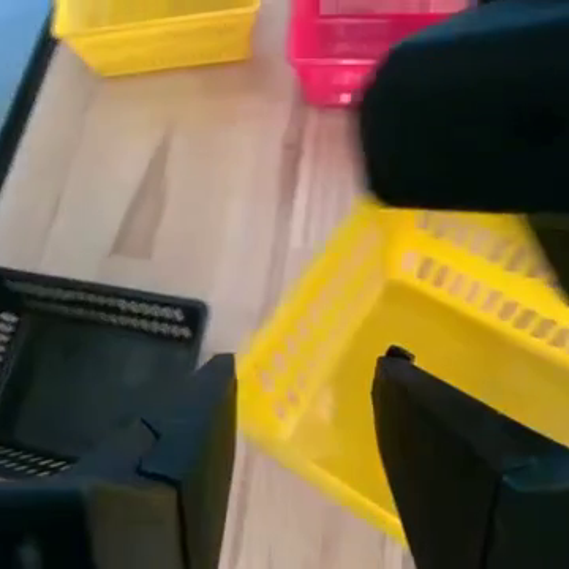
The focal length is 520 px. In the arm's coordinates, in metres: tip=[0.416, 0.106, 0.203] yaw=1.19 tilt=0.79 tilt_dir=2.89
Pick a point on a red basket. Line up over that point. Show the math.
Red basket: pixel (346, 30)
Spot straight below the gripper: (324, 467)
Gap right in the picture ≈ 0.034 m
Gap up in the picture ≈ 0.323 m
Picture right, in the arm's axes = (cos(yaw), sin(yaw)) = (cos(1.19), sin(1.19)) = (0.372, 0.928)
Picture up, in the arm's axes = (-sin(yaw), cos(yaw)) = (-0.928, 0.372)
Move = gap right × picture right + gap up × picture up = 0.034 × (0.372, 0.928) + 0.323 × (-0.928, 0.372) = (-0.287, 0.152) m
New position = tip + move = (0.416, 0.106) + (-0.287, 0.152) = (0.129, 0.258) m
Distance to move = √((-0.287)² + 0.152²) = 0.325 m
Already lined up (within 0.02 m)? 0.325 ≥ 0.02, so no
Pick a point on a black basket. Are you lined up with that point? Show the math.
Black basket: pixel (65, 353)
Spot straight below the gripper: (324, 467)
Gap right in the picture ≈ -0.167 m
Gap up in the picture ≈ 0.072 m
Picture right, in the arm's axes = (cos(yaw), sin(yaw)) = (cos(1.19), sin(1.19)) = (0.372, 0.928)
Picture up, in the arm's axes = (-sin(yaw), cos(yaw)) = (-0.928, 0.372)
Move = gap right × picture right + gap up × picture up = -0.167 × (0.372, 0.928) + 0.072 × (-0.928, 0.372) = (-0.129, -0.128) m
New position = tip + move = (0.416, 0.106) + (-0.129, -0.128) = (0.287, -0.022) m
Distance to move = √((-0.129)² + (-0.128)²) = 0.182 m
Lined up (within 0.02 m)? 0.182 ≥ 0.02, so no
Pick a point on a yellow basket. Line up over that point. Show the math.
Yellow basket: pixel (131, 37)
Spot straight below the gripper: (324, 467)
Gap right in the picture ≈ -0.127 m
Gap up in the picture ≈ 0.302 m
Picture right, in the arm's axes = (cos(yaw), sin(yaw)) = (cos(1.19), sin(1.19)) = (0.372, 0.928)
Picture up, in the arm's axes = (-sin(yaw), cos(yaw)) = (-0.928, 0.372)
Move = gap right × picture right + gap up × picture up = -0.127 × (0.372, 0.928) + 0.302 × (-0.928, 0.372) = (-0.328, -0.006) m
New position = tip + move = (0.416, 0.106) + (-0.328, -0.006) = (0.088, 0.100) m
Distance to move = √((-0.328)² + (-0.006)²) = 0.328 m
Already lined up (within 0.02 m)? 0.328 ≥ 0.02, so no
